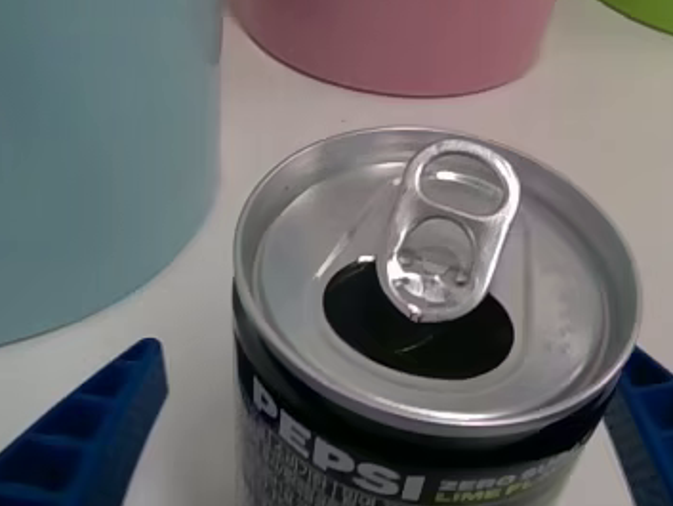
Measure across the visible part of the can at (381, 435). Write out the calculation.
Real span ≈ 4.6 cm
Opposite edges: (239, 435), (590, 435)
Apparent span = 590 − 239 = 351 px
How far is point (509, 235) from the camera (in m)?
0.104
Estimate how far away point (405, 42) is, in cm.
30.5
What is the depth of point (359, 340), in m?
0.088
